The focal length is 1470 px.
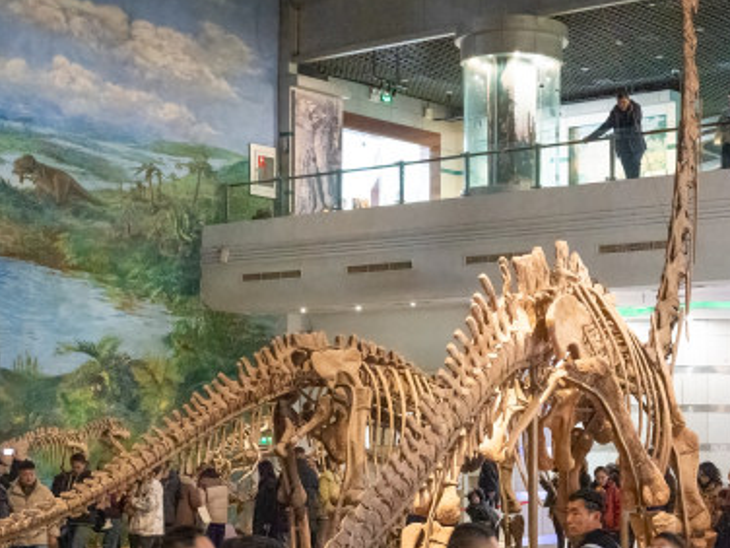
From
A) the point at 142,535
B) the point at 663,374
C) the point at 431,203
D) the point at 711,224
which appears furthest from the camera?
the point at 431,203

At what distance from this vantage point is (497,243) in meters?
20.1

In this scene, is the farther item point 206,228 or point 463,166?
point 206,228

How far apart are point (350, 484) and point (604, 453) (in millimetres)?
13658

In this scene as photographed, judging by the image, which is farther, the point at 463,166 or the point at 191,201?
the point at 191,201

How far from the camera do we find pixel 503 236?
65.8 feet

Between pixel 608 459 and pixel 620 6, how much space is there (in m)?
7.02

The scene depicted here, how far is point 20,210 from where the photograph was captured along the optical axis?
886 inches

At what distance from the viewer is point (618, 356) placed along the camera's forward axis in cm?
939

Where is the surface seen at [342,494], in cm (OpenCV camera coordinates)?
(-15, 147, 987)

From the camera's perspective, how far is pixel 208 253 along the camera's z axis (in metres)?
24.3

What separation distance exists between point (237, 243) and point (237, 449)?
1233cm

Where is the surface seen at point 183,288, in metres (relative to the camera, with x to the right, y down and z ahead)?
(-2.91, 0.24, 24.24)

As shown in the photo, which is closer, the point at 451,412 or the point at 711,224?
the point at 451,412

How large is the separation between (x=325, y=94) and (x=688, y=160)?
1556cm

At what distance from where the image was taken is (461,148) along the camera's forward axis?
30.1 m

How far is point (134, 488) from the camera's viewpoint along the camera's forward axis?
9120mm

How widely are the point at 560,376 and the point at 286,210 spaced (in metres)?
15.1

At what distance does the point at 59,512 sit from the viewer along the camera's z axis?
8045mm

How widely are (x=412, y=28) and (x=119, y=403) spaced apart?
24.7 ft

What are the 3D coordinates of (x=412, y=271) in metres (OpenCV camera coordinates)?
(0.69, -0.04, 21.29)

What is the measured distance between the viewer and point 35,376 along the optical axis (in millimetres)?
22268

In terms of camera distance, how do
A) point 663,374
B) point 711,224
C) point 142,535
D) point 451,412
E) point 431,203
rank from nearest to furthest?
point 451,412, point 663,374, point 142,535, point 711,224, point 431,203
